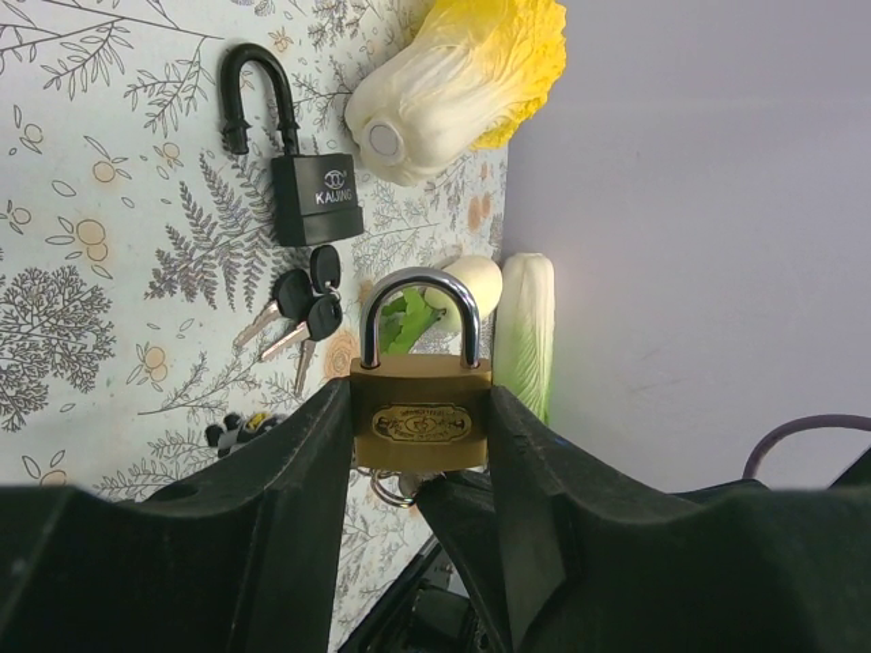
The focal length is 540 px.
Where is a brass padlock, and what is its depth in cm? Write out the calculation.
Pixel: (418, 404)
Edges: (421, 268), (421, 471)
Size in the image = 471 - 268 = 203 px
Physical size ≈ 5.4 cm
Distance = focal length * physical size / size in the image = 540 * 5.4 / 203 = 14.4 cm
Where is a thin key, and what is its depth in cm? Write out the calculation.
Pixel: (324, 265)
Edges: (325, 245), (325, 293)
Size in the image = 293 - 245 = 48 px
Physical size ≈ 2.8 cm
Distance = focal length * physical size / size in the image = 540 * 2.8 / 48 = 31.5 cm
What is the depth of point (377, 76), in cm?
32.3
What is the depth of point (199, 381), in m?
0.260
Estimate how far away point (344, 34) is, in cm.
33.4
